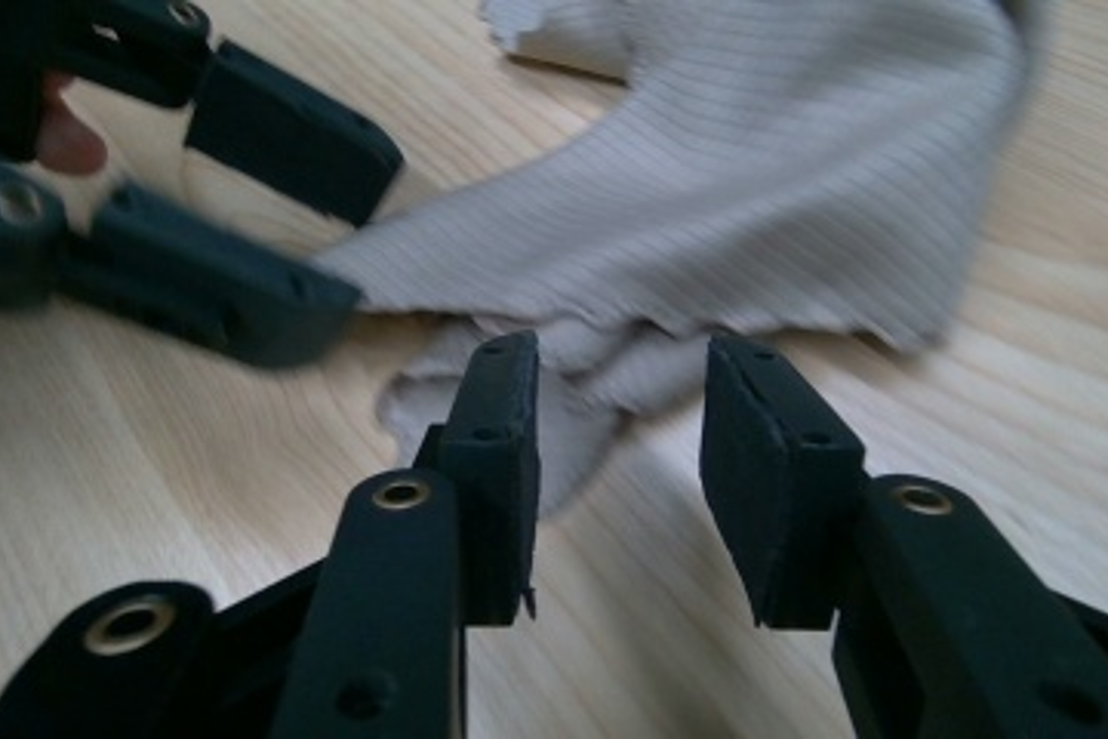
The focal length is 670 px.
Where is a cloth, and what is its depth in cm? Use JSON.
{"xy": [758, 207], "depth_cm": 12.2}
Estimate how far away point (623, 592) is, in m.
0.111
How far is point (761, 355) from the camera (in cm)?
8.6
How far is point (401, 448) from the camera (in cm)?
12.6
